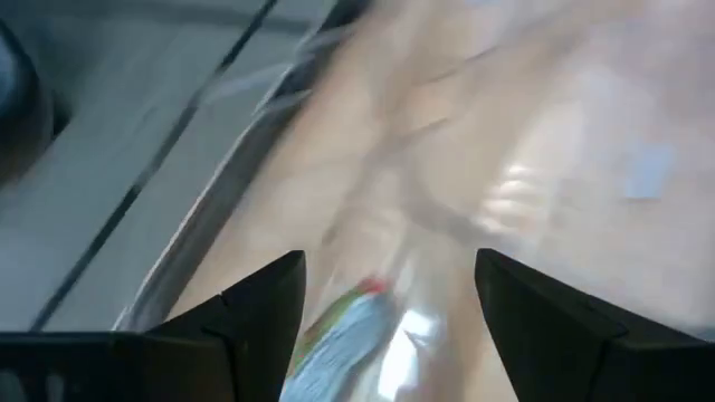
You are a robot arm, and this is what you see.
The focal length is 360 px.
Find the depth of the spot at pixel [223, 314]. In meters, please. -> ~0.066 m
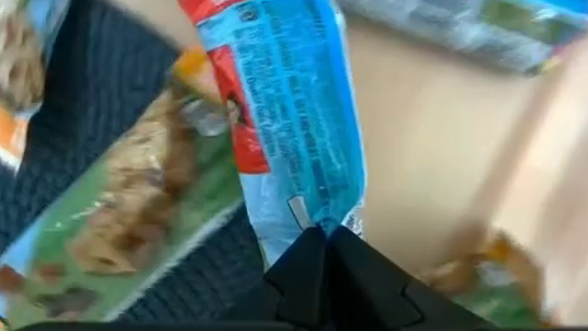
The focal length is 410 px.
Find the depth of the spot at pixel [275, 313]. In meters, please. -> ~0.061 m
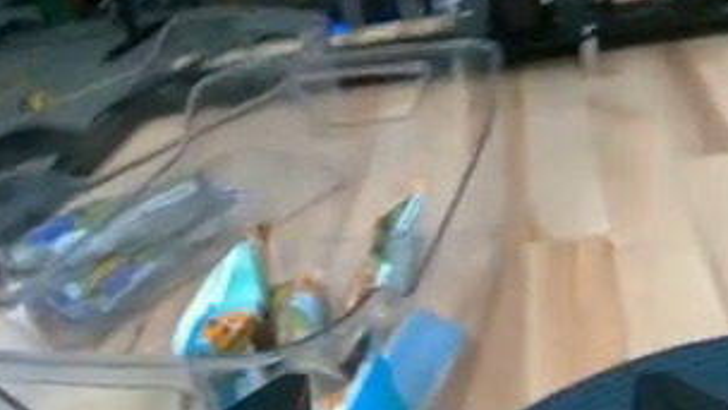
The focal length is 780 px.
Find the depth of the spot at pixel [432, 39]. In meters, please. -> ~0.734 m
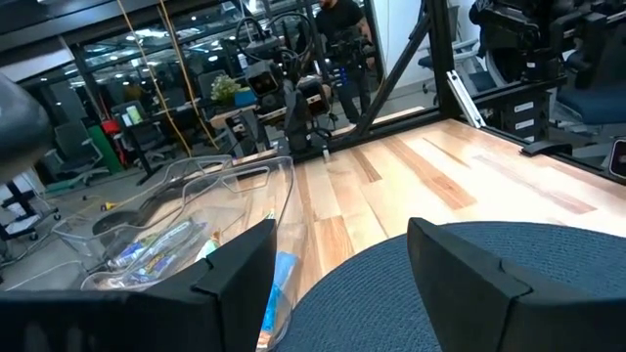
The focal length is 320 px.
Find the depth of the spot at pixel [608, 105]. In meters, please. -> ~1.182 m
